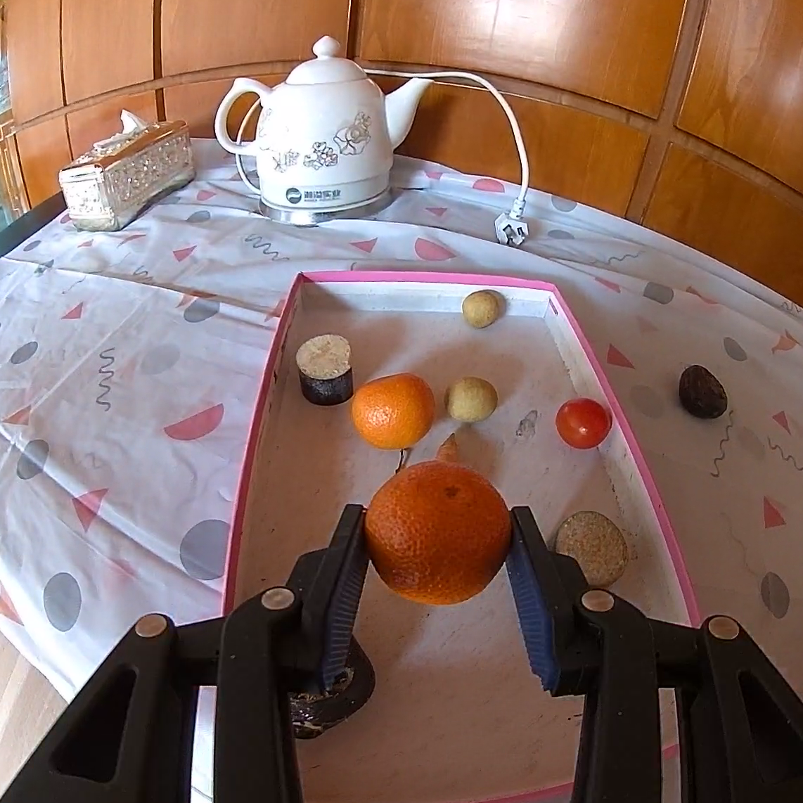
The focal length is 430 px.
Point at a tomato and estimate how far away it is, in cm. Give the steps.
Position in the image: (581, 419)
Endpoints: (557, 410), (606, 435)
Apparent span = √((606 - 557)² + (435 - 410)²) = 55 px
Physical span ≈ 3.0 cm
Distance from the camera = focal length · physical span / apparent span = 430 · 3.0 / 55 = 23.5 cm
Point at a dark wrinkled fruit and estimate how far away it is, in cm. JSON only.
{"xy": [702, 394], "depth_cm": 27.0}
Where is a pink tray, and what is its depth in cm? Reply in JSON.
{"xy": [456, 730], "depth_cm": 13.3}
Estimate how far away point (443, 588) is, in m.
0.10
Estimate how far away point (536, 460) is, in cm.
22.8
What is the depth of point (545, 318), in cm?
31.3
